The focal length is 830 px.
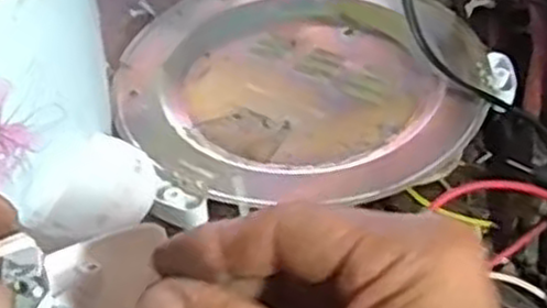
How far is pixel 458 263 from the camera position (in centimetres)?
21.0

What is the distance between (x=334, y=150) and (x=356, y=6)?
131 mm

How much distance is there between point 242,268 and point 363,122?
0.221 meters

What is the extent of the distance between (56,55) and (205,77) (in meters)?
0.143

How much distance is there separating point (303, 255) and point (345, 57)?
280 mm

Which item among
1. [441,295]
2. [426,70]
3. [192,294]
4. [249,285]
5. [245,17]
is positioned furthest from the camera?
[245,17]

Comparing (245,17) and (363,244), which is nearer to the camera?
(363,244)

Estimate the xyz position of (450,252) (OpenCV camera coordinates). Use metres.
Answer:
(0.045, 0.025, 0.211)

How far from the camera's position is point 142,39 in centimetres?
50.4

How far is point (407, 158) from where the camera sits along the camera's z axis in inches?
16.53

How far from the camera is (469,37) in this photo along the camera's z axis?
484 mm

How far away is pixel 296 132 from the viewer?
446mm

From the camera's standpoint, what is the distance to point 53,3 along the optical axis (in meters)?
0.333

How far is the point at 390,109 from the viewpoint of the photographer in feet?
1.489

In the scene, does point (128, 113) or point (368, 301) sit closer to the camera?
point (368, 301)

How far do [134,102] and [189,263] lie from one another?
23.1cm

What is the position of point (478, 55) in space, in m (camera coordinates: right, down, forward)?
(0.117, -0.056, 0.471)

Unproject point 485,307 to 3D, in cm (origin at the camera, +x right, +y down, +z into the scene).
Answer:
(5.3, 3.8, 20.8)

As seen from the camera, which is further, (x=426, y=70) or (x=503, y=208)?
(x=426, y=70)

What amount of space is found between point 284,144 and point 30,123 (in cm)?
14.2

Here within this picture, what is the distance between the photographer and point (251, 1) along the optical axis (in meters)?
0.532

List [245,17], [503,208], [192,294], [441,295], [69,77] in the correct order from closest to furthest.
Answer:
[441,295] → [192,294] → [69,77] → [503,208] → [245,17]

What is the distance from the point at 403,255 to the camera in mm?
211
